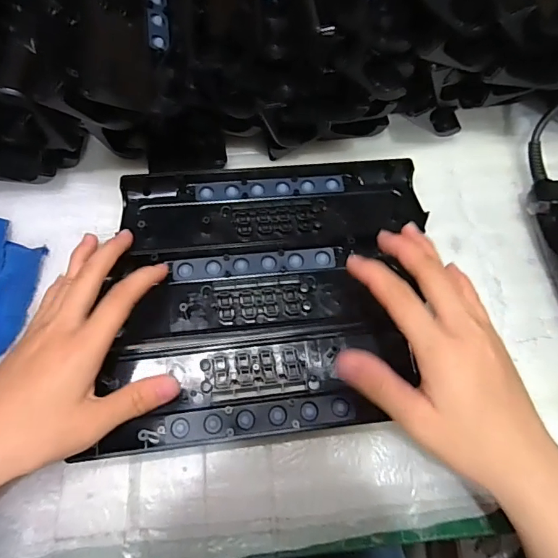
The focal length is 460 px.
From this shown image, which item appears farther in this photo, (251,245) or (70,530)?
(251,245)

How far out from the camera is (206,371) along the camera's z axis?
0.330 meters

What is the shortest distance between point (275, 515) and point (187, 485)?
0.195ft

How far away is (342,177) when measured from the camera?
1.295 feet

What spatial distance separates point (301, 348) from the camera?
1.116ft

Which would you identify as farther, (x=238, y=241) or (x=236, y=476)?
(x=238, y=241)

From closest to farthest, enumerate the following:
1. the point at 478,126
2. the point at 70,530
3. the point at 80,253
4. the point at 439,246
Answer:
the point at 70,530 → the point at 80,253 → the point at 439,246 → the point at 478,126

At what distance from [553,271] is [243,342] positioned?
0.822ft

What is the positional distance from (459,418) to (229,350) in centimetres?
15.6

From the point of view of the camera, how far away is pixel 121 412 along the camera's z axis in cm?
28.6

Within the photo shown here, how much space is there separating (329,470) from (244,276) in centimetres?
14.7

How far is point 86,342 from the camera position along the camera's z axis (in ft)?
0.939

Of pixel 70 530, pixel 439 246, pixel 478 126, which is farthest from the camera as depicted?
pixel 478 126

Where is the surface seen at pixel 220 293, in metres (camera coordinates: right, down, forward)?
(-0.045, 0.009, 0.352)

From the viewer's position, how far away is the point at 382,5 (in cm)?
34.6

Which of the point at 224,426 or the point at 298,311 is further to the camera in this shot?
the point at 298,311

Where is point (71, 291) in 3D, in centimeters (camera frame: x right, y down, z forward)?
(-13.8, 0.6, 30.3)

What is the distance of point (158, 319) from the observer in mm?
352

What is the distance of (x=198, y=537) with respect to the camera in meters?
0.304

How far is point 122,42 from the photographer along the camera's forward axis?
313mm

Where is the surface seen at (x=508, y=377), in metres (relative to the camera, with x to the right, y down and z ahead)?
(0.133, 0.055, 0.276)

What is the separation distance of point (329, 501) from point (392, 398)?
0.091 meters

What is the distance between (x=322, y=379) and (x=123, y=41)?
0.283 m
